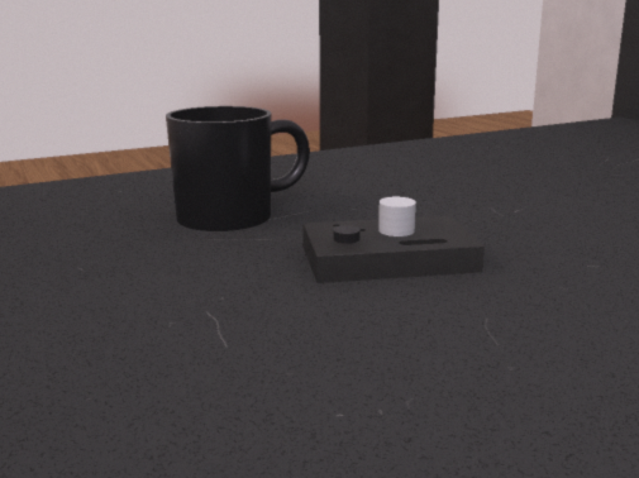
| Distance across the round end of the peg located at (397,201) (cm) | 2.3 |
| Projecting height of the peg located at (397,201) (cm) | 1.9 |
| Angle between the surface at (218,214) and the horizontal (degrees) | 88 |
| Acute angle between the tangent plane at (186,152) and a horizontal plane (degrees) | 88 |
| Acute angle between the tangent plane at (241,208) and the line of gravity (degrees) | 2 |
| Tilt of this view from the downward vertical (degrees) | 71 |
